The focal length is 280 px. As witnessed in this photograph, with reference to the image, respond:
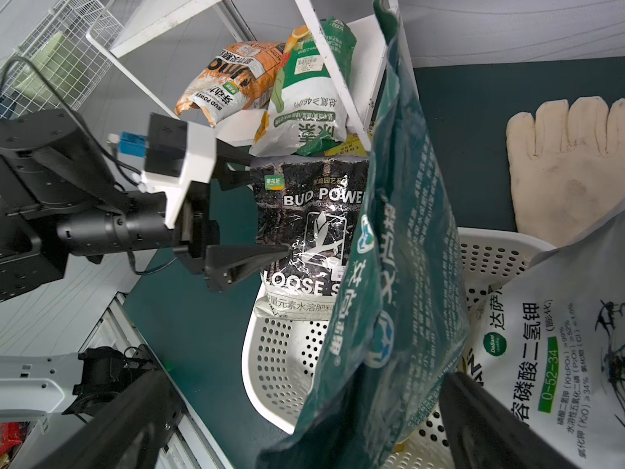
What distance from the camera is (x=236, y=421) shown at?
1.432 ft

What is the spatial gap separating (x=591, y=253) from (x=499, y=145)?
0.293 meters

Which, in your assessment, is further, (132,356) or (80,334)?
(80,334)

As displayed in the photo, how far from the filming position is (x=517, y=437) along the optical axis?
0.070m

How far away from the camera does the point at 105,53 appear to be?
310 mm

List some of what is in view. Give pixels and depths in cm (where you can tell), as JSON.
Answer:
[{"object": "white bag", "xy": [608, 353], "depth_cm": 17.6}, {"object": "tall green bag", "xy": [401, 265]}, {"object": "black fertilizer bag", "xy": [312, 226], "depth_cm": 28.6}, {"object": "beige glove", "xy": [577, 165], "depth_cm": 37.2}]

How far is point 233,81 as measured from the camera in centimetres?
37.3

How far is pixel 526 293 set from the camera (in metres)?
0.252

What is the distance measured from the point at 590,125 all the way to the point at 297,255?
0.413 m

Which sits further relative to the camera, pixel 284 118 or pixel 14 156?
pixel 284 118

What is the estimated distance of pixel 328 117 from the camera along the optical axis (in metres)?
0.333

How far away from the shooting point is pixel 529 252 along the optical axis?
298 millimetres

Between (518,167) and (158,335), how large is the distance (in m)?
0.700

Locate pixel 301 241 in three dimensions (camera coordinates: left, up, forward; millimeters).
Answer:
(11, -6, 288)

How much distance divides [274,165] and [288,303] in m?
0.135

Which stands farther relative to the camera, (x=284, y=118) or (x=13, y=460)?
(x=13, y=460)

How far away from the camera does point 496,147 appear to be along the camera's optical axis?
448mm

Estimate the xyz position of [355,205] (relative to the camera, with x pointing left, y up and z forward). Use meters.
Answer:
(-0.040, 0.026, 0.275)
